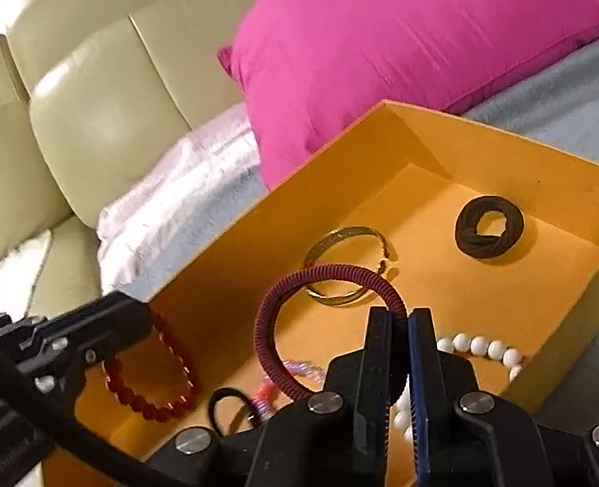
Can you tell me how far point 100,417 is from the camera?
0.28m

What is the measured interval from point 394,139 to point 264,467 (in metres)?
0.28

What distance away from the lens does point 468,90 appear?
310 millimetres

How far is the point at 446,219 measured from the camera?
266 millimetres

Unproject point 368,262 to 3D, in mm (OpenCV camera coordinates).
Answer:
(44, 12, 273)

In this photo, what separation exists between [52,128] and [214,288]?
1.650 feet

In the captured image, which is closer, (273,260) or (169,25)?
(273,260)

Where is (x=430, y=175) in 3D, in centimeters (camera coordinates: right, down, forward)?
(9.6, -5.0, 30.3)

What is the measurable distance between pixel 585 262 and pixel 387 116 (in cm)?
17.0

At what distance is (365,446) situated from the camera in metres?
0.07

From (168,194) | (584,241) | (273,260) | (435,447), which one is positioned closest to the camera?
(435,447)

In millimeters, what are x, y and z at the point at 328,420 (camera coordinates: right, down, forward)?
(4, 34, 77)

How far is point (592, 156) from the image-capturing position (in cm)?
25.7

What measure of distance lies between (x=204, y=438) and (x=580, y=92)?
39.6 centimetres

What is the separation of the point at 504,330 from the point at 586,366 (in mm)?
47

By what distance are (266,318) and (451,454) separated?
0.259 ft

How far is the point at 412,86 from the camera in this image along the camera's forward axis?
0.31 metres

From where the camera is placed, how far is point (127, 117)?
1.872 feet

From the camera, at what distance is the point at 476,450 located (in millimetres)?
68

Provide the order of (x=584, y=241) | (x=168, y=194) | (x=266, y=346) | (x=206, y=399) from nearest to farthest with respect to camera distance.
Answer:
(x=266, y=346), (x=584, y=241), (x=206, y=399), (x=168, y=194)

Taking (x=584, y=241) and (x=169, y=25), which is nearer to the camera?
(x=584, y=241)

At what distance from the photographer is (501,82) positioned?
313 millimetres
